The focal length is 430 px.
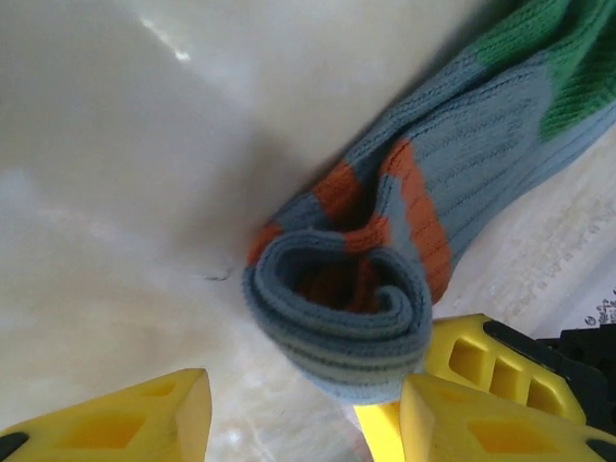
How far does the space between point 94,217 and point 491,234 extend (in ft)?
0.58

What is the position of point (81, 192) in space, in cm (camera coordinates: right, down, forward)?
(-3.2, -0.5, 6.0)

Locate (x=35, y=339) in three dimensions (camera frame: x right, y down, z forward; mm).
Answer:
(-46, 18, 70)

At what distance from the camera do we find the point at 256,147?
0.08m

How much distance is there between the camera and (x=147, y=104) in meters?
0.06

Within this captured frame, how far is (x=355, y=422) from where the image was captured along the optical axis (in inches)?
10.11

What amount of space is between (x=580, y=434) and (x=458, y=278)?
0.477 ft

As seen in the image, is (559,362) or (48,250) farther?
(559,362)

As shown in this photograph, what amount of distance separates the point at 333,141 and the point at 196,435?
0.211ft

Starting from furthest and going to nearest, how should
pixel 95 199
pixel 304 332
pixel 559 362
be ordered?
pixel 559 362, pixel 304 332, pixel 95 199

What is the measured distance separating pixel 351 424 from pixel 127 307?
0.22m

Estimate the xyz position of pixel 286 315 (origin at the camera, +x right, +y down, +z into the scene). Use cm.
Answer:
(-0.4, 1.6, 8.3)

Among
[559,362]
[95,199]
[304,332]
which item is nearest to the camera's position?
[95,199]

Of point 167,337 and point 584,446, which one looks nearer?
point 584,446

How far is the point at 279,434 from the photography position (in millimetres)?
184

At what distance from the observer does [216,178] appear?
7.4cm

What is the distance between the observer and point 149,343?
0.09m

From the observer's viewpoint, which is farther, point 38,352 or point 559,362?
point 559,362

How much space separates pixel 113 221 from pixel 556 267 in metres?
0.41

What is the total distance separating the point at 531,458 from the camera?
2.34 inches

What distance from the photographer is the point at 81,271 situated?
6.8cm

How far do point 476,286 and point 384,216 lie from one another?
17.0 cm

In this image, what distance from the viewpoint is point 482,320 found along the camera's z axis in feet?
0.45
